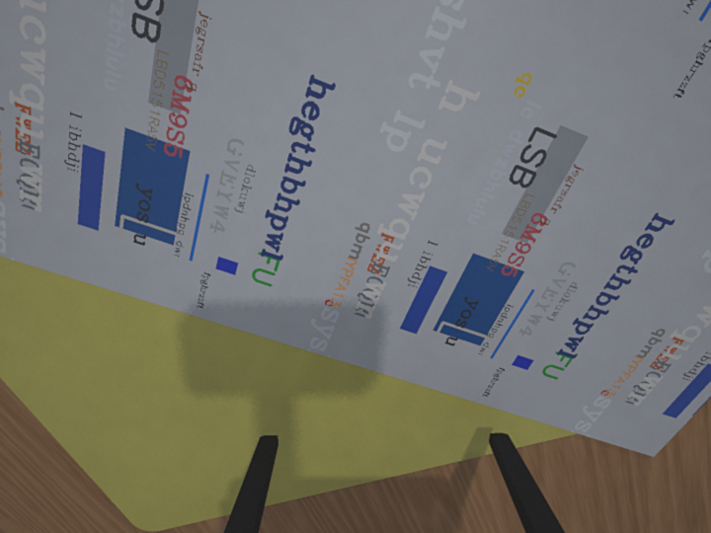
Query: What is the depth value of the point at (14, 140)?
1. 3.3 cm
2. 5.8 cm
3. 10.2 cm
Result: 3. 10.2 cm
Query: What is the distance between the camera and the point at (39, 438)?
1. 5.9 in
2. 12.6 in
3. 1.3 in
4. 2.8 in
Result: 1. 5.9 in
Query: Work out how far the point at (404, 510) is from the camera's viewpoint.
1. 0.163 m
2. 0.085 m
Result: 1. 0.163 m
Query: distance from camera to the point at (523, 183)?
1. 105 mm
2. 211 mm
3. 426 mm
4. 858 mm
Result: 1. 105 mm
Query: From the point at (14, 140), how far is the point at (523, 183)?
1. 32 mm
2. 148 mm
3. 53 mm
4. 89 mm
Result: 2. 148 mm
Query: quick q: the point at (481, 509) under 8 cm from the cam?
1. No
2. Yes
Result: 1. No
